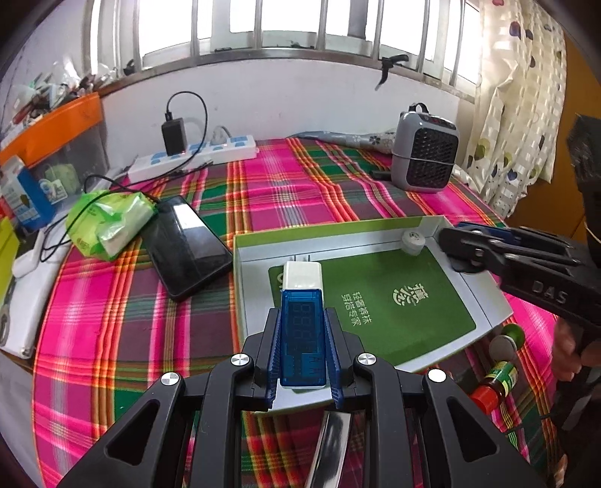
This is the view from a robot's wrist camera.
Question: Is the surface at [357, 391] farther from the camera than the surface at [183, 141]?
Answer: no

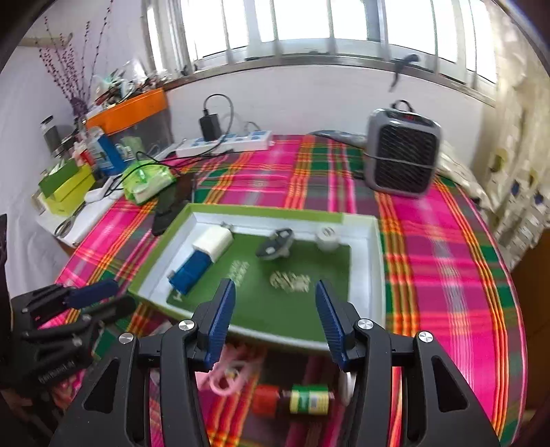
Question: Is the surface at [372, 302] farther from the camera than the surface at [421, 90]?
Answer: no

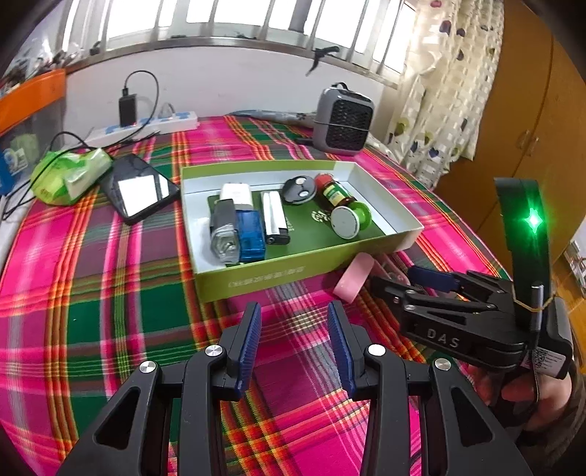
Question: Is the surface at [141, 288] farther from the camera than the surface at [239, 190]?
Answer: no

